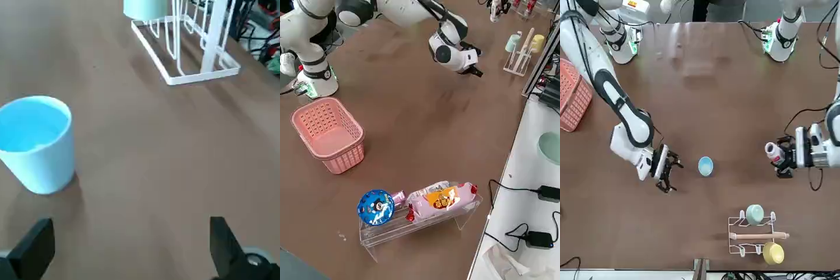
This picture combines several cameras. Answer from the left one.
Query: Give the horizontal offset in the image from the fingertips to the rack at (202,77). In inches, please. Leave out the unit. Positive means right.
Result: 3.8
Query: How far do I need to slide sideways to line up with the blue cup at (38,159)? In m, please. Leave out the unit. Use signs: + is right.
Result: -0.092
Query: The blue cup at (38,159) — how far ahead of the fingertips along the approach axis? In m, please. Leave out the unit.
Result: 0.086
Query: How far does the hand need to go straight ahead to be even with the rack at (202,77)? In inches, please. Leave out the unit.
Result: 11.7
